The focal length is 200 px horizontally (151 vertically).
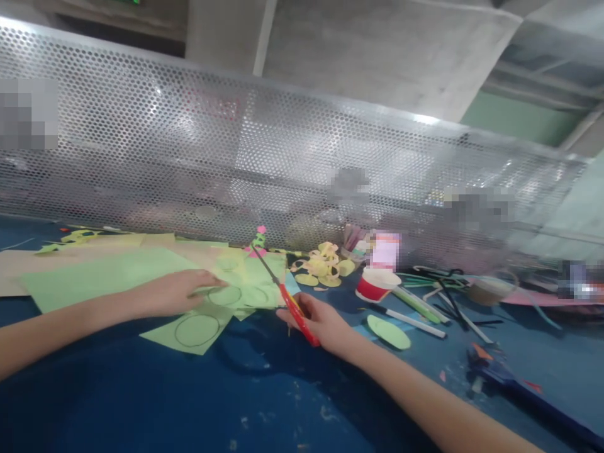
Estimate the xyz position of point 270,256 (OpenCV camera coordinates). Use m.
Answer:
(-0.082, 0.103, 0.503)

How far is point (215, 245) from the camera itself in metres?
0.493

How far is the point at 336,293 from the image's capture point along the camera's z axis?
43.0 cm

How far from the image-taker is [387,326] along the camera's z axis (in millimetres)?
358

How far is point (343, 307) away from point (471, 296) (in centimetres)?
40.3

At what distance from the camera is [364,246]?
1.740 ft

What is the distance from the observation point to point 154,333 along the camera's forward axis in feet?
0.747

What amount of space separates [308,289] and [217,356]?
22.6 centimetres

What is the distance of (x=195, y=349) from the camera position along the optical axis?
22.4cm

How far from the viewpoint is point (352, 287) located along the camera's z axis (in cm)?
47.3

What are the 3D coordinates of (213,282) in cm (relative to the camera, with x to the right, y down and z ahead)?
(-14.1, 11.8, 29.7)

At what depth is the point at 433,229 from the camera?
44.49 inches

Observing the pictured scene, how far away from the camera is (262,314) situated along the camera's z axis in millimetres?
315

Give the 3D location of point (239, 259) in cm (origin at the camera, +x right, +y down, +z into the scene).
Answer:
(-15.0, 10.4, 45.7)
